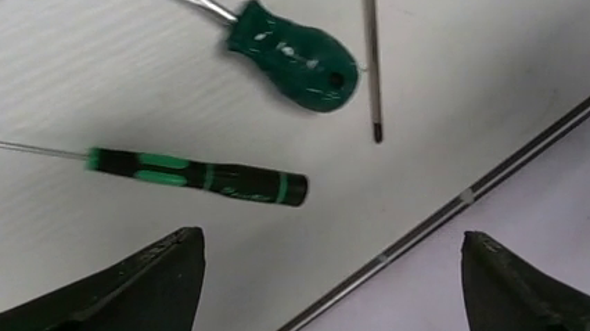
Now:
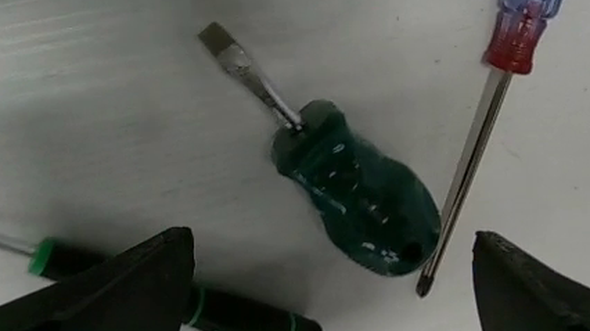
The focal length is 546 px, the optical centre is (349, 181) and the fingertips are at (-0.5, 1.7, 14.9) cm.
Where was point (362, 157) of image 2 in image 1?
[282, 27]
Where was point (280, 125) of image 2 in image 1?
[222, 24]
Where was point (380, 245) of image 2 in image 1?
[318, 88]
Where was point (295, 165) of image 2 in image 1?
[242, 48]
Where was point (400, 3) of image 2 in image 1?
out of view
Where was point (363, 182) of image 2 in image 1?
[290, 45]
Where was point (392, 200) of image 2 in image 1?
[315, 52]
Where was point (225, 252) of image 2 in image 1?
[217, 133]
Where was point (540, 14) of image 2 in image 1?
out of view
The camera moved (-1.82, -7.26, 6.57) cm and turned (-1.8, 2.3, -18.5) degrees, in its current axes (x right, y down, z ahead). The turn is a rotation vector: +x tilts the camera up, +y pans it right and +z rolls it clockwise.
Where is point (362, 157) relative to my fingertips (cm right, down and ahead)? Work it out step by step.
In image 1: (282, 27)
Lens distortion: small
With the camera's turn undone = (282, 27) rotated by (1.8, -2.3, 18.5) degrees = (315, -9)
Shift in y = -9 - 157 = -166 px
Pixels from centre = -9 - 181 = -190 px
Depth = (focal length · move down - pixels from centre · move ahead) / shift = (546 · (-7.26) - (-190) · 6.57) / (-166) = (-3963.96 - (-1248.3)) / (-166) = -2715.66 / (-166) = 16.4 cm
Right of the camera = (x - centre x) · depth / focal length = (362 - 349) · 16.4 / 546 = 0.4 cm
Down from the camera = (y - centre y) · depth / focal length = (157 - 181) · 16.4 / 546 = -0.7 cm
From the fingertips = (right, down, depth) - fingertips = (0.4, -0.7, 16.4) - (-0.5, 1.7, 14.9) = (0.9, -2.4, 1.5) cm
Between the fingers? no
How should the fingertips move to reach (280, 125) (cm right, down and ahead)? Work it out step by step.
In image 1: (222, 24)
Lens distortion: small
With the camera's turn undone = (222, 24) rotated by (1.8, -2.3, 18.5) degrees = (258, -32)
Shift in y = -32 - 125 = -157 px
Pixels from centre = -32 - 181 = -213 px
Depth = (focal length · move down - pixels from centre · move ahead) / shift = (546 · (-7.26) - (-213) · 6.57) / (-157) = (-3963.96 - (-1399.41)) / (-157) = -2564.55 / (-157) = 16.3 cm
Right of the camera = (x - centre x) · depth / focal length = (280 - 349) · 16.3 / 546 = -2.1 cm
Down from the camera = (y - centre y) · depth / focal length = (125 - 181) · 16.3 / 546 = -1.7 cm
From the fingertips = (right, down, depth) - fingertips = (-2.1, -1.7, 16.3) - (-0.5, 1.7, 14.9) = (-1.6, -3.4, 1.4) cm
Between the fingers? no
